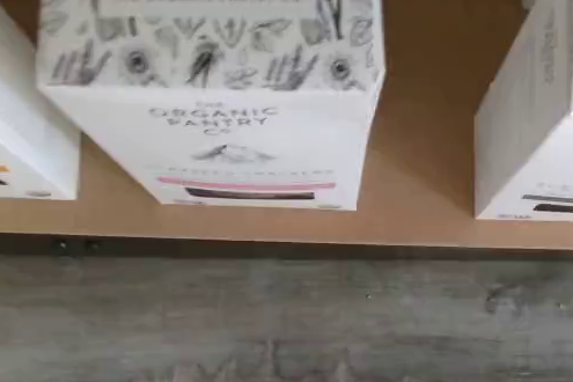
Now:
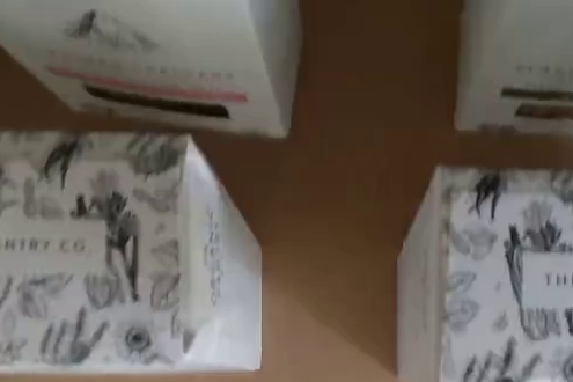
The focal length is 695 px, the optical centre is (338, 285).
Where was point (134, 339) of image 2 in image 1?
[337, 70]
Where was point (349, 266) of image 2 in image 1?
[431, 124]
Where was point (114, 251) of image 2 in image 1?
[322, 1]
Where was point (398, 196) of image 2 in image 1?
[474, 63]
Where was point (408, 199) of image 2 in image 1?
[482, 66]
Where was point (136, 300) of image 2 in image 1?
[339, 38]
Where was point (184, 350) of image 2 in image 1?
[373, 80]
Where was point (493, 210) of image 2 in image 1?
out of view
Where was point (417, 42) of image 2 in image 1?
out of view
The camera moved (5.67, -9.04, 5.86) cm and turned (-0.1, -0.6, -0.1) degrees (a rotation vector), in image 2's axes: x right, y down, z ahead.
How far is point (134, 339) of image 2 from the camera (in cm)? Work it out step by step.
In image 1: (337, 70)
Lens distortion: small
Without the rotation = (337, 70) rotated by (0.1, 0.6, 0.1) degrees = (345, 69)
Shift in y = 69 - 339 = -270 px
Pixels from centre = 69 - 285 = -216 px
Depth = (focal length × move down - pixels from centre × move ahead) / shift = (695 × (-9.04) - (-216) × 5.86) / (-270) = (-6282.8 - (-1265.76)) / (-270) = -5017.04 / (-270) = 18.6 cm
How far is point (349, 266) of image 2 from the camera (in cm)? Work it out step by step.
In image 1: (431, 124)
Lens distortion: small
Without the rotation = (431, 124) rotated by (0.1, 0.6, 0.1) degrees = (439, 123)
Shift in y = 123 - 266 = -143 px
Pixels from centre = 123 - 285 = -162 px
Depth = (focal length × move down - pixels from centre × move ahead) / shift = (695 × (-9.04) - (-162) × 5.86) / (-143) = (-6282.8 - (-949.32)) / (-143) = -5333.48 / (-143) = 37.3 cm
